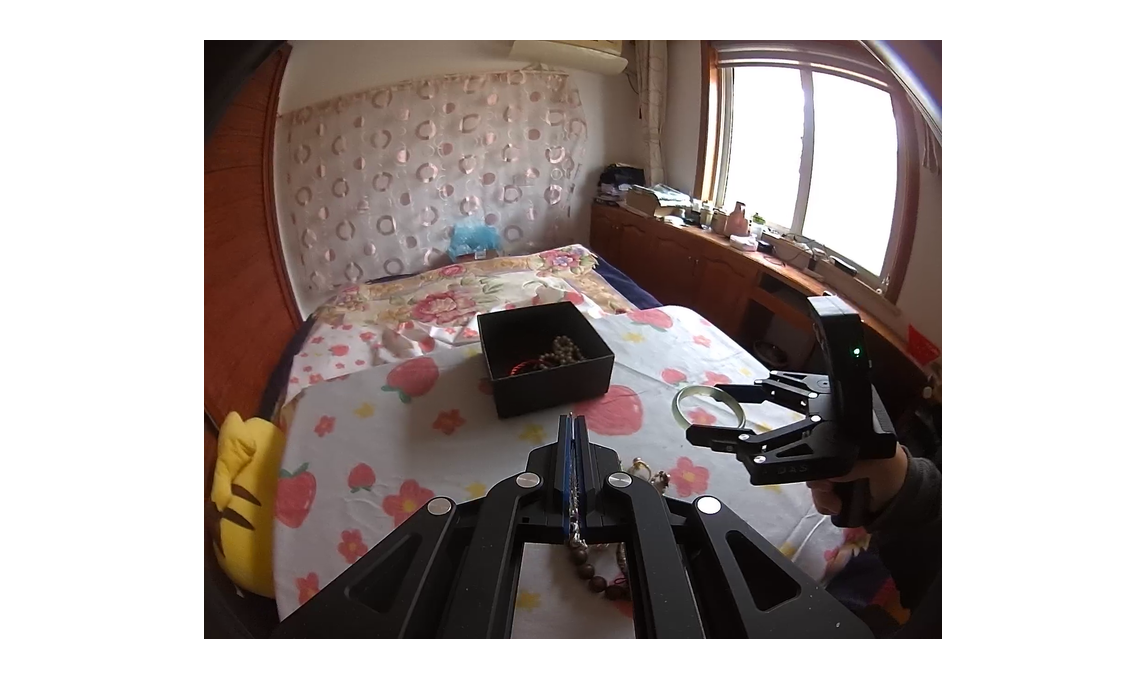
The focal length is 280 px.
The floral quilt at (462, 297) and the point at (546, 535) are one hundred sixteen centimetres apart.
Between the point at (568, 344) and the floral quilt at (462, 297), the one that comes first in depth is the point at (568, 344).
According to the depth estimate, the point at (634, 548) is six centimetres from the camera.
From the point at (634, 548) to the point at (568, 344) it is thirty-two centimetres.
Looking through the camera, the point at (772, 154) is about one hundred thirteen centimetres away.
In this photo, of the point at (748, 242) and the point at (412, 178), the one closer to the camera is the point at (748, 242).
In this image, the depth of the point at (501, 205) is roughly one hundred eighty-four centimetres.
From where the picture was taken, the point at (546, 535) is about seven centimetres away.
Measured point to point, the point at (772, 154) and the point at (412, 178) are two hundred thirty-seven centimetres apart.
